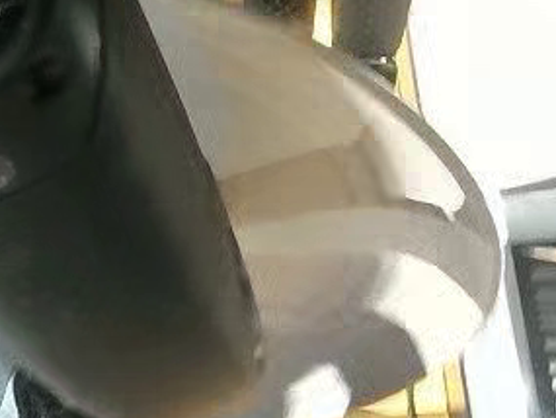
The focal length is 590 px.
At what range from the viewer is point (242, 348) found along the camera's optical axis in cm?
8.3

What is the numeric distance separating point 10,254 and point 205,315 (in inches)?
1.05

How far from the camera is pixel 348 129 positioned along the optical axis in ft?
0.346

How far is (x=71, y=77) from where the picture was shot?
0.048 meters

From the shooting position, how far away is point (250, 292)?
0.083 m

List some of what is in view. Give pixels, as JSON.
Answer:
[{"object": "plate", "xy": [375, 192]}]

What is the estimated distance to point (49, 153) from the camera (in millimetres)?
50

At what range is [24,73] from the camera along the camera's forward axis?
0.046 metres

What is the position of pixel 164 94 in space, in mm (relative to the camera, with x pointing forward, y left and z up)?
(60, 12, 12)

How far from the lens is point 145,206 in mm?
59

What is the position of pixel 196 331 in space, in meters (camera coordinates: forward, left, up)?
(0.075, 0.011, -0.016)

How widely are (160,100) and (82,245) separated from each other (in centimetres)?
1.7

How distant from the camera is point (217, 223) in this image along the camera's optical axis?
0.072 m

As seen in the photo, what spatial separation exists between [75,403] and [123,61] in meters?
0.049
